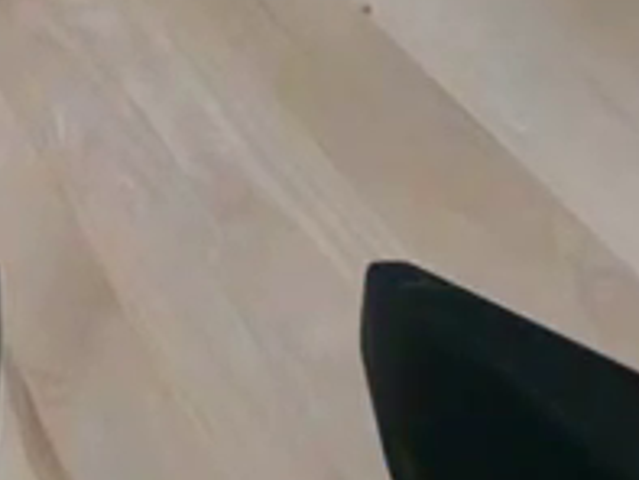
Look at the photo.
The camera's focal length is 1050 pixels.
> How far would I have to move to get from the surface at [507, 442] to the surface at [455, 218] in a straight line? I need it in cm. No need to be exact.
29 cm.
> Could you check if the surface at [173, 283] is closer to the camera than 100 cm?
Yes.
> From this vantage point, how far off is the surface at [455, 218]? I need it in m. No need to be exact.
0.37 m.
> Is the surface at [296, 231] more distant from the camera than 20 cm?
Yes.
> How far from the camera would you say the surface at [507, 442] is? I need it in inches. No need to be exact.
3 in.
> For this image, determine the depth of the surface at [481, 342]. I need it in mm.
90 mm.
